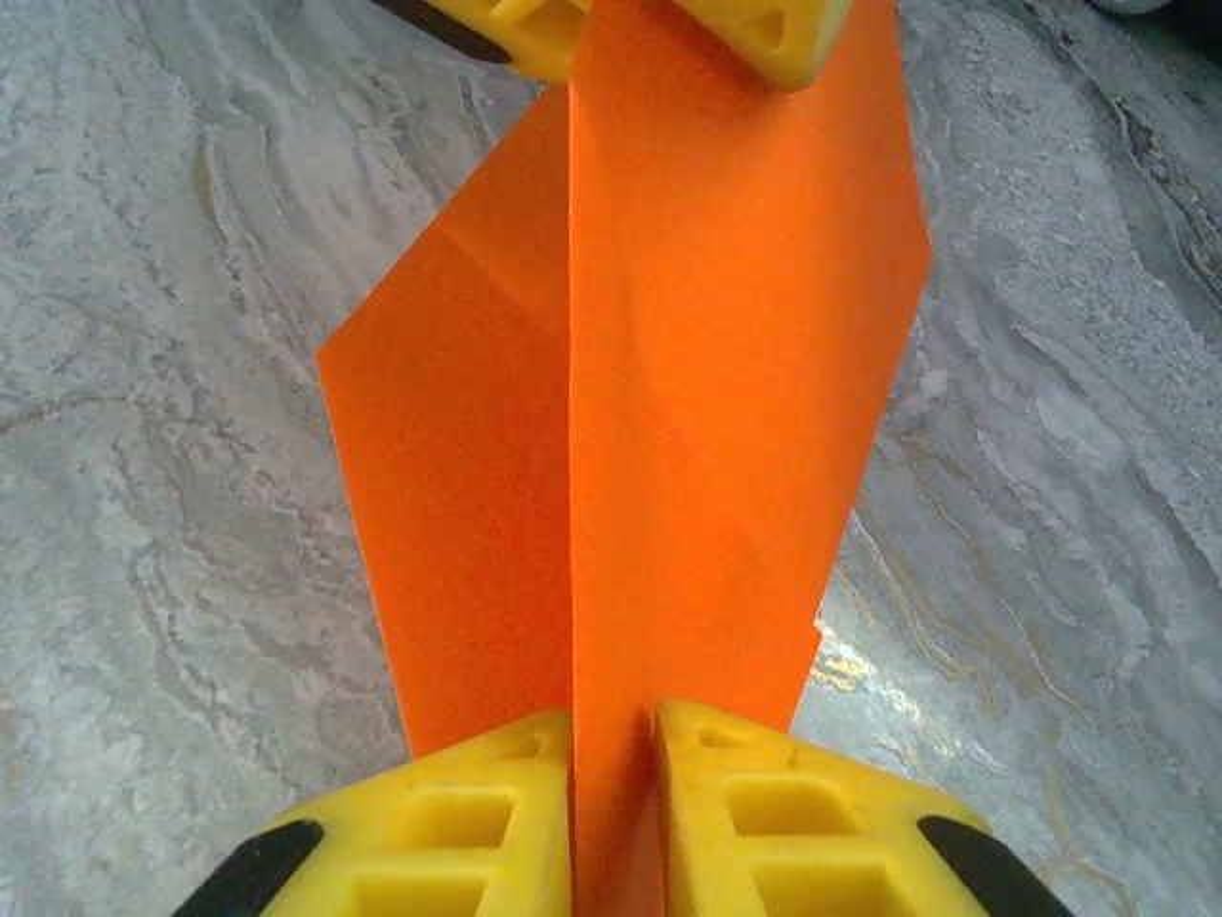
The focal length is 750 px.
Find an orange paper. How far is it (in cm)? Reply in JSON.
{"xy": [732, 335], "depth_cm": 10.3}
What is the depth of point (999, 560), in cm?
14.7
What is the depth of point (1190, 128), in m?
0.236
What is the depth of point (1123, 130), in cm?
22.5
